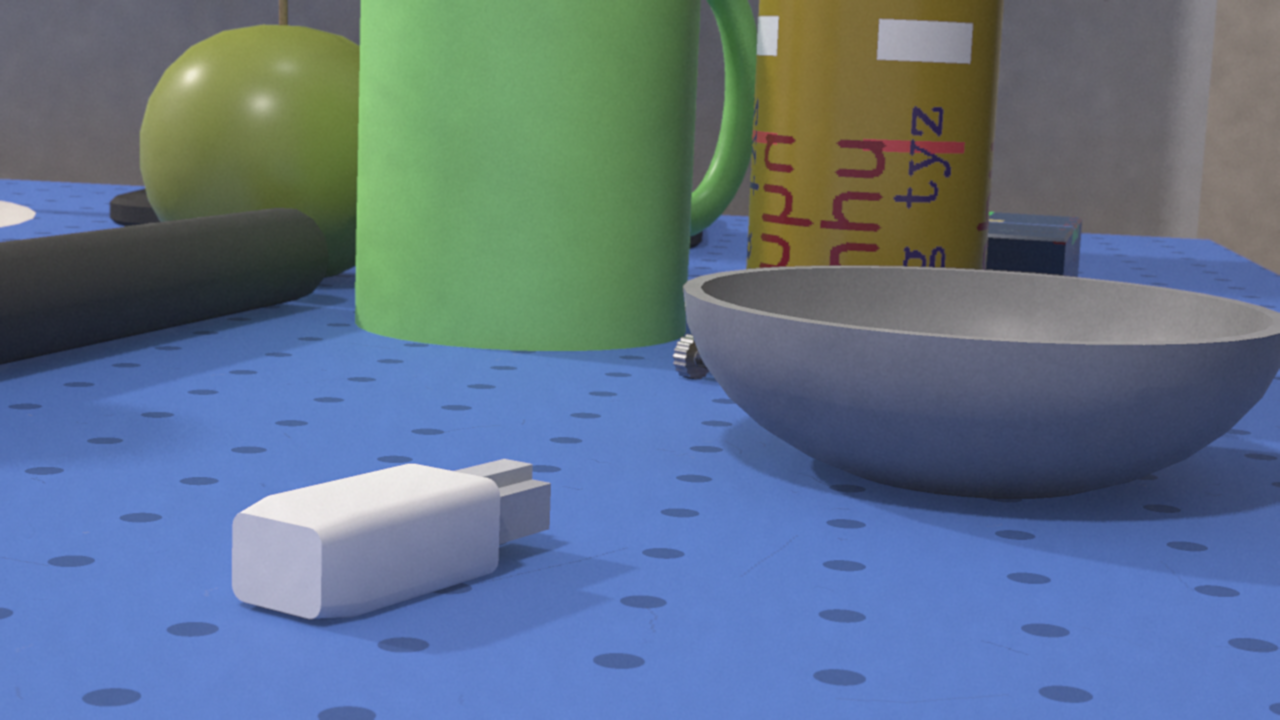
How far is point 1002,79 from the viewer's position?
3.140ft

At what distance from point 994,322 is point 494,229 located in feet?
0.416

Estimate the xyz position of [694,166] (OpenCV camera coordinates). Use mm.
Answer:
(27, -97, 980)

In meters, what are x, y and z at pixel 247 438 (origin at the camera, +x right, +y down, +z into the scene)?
(-0.069, 0.014, 0.345)

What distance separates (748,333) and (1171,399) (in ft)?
0.214

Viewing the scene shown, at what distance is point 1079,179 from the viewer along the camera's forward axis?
96.0cm

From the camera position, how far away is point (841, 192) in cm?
41.2

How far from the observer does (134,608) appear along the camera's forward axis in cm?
24.0

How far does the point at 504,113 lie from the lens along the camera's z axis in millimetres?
450

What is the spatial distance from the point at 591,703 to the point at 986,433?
0.105 metres

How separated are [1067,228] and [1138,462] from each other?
0.254m

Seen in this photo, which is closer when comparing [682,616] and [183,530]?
[682,616]

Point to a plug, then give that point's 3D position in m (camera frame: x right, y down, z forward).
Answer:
(382, 536), at (-0.031, 0.022, 0.240)

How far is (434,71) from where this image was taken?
0.454m

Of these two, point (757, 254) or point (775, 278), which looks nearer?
point (775, 278)

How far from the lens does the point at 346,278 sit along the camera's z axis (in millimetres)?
585

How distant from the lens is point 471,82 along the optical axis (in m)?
0.451

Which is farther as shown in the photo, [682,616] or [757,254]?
[757,254]
